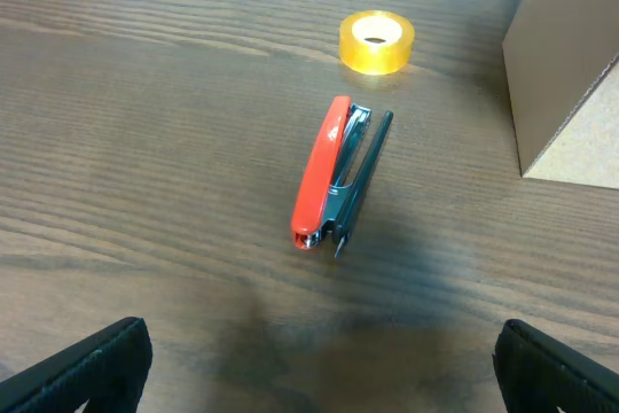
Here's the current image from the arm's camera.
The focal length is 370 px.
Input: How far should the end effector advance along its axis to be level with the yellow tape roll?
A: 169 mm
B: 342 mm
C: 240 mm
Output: C: 240 mm
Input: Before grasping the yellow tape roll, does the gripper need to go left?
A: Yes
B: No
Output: B: No
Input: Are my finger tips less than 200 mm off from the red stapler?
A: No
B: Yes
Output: B: Yes
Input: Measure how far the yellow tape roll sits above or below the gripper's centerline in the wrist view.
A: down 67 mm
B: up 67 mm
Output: B: up 67 mm
